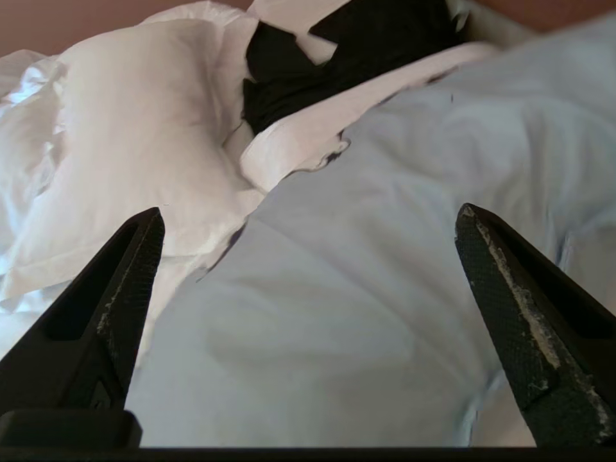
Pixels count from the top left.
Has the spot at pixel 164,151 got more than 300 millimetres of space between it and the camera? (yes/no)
Yes.
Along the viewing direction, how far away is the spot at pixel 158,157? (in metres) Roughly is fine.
Approx. 0.69 metres.
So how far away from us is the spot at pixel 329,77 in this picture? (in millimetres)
Approx. 828 millimetres.
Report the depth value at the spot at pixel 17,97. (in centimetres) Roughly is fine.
Approx. 128 centimetres.
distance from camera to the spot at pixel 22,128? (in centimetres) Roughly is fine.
Approx. 82 centimetres.
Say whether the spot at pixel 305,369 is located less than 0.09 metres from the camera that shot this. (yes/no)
No.
